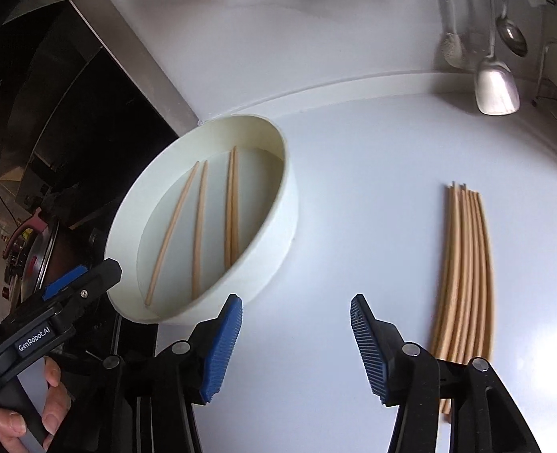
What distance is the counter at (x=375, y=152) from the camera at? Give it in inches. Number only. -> 11.5
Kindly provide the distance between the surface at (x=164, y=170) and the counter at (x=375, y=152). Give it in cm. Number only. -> 32.0
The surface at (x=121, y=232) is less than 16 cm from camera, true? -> no
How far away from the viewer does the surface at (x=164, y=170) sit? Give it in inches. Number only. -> 14.4
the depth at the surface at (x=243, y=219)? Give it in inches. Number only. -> 11.0
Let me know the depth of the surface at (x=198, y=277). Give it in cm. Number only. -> 26.1
